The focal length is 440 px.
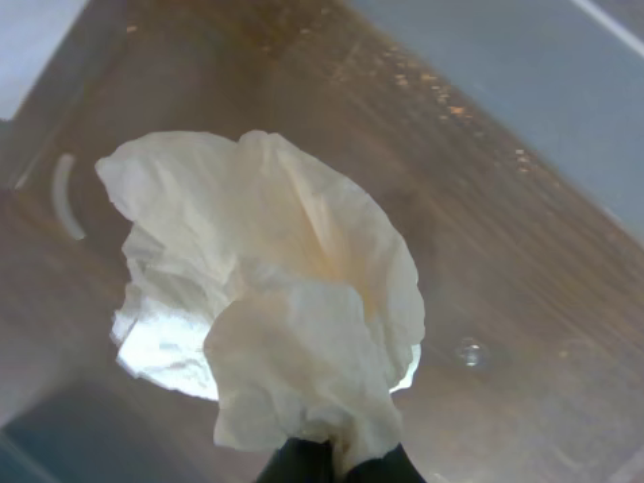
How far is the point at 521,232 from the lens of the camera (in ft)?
0.58

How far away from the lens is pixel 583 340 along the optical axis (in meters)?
0.18

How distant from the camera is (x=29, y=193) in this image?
207 mm

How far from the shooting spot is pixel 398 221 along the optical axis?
0.18 metres

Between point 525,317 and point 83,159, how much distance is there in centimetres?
20.7

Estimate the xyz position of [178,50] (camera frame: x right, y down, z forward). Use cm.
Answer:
(-6.1, -8.2, 19.2)

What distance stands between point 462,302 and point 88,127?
182mm

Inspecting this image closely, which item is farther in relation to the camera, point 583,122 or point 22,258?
point 22,258

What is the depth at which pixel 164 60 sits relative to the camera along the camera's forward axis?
0.634 ft

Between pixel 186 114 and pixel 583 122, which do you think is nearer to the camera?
pixel 583 122

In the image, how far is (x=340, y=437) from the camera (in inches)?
2.62

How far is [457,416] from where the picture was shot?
18.9cm

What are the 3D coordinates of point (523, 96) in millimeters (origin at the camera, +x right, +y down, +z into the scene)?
(81, -59, 172)

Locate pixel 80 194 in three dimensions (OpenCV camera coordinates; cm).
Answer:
(-11.0, -2.1, 20.4)

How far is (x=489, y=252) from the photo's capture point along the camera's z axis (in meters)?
0.18

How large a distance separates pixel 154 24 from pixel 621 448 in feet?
0.90

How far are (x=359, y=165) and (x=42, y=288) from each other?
16.0 centimetres

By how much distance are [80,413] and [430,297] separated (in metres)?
0.18

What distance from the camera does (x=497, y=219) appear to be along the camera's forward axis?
178 millimetres

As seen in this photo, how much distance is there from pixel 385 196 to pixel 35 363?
0.18 m

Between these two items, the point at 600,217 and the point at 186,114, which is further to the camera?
the point at 186,114
